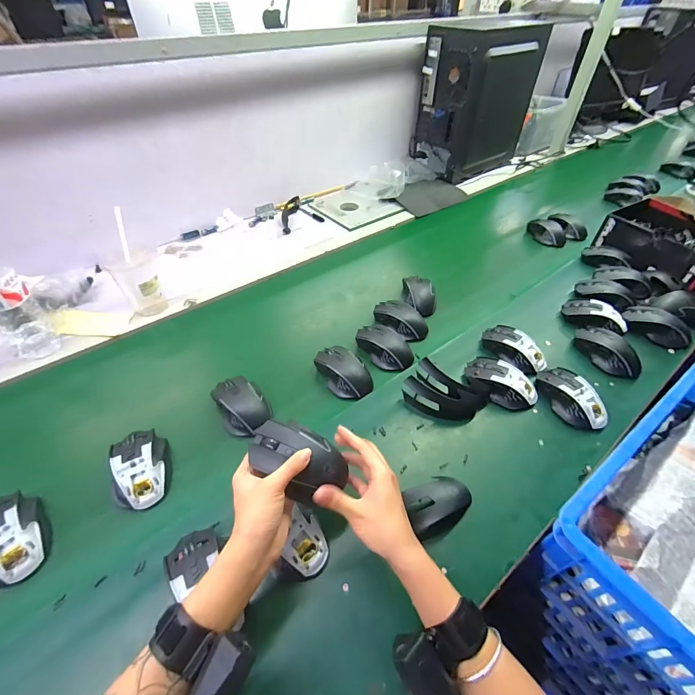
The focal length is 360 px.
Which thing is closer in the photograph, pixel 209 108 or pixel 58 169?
pixel 58 169

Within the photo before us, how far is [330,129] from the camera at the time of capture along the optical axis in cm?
99.8

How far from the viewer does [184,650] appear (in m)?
0.31

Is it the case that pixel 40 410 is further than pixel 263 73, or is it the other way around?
pixel 263 73

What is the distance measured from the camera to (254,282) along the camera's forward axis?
0.84m

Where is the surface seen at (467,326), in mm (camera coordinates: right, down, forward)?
(242, -41, 732)

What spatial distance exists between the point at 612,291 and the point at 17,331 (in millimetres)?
1134

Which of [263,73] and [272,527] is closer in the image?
[272,527]

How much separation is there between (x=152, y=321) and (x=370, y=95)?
836 millimetres

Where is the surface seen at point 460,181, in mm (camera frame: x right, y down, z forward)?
(379, -557, 1217)

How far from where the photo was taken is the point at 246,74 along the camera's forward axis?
0.81 metres

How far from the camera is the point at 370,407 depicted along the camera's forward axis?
1.919 feet

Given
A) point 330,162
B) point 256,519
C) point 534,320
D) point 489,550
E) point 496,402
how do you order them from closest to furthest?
point 256,519
point 489,550
point 496,402
point 534,320
point 330,162

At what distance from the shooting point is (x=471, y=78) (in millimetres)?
988

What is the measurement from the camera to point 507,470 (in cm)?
51.8

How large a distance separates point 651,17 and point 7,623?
277.3 cm

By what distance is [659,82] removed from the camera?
1694mm

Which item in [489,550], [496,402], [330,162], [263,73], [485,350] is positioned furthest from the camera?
[330,162]

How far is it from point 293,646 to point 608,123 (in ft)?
7.53

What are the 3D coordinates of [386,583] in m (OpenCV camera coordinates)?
(0.044, 0.269, 0.415)

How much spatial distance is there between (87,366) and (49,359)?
63mm

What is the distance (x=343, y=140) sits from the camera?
1047 millimetres

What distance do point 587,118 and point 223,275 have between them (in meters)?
1.91
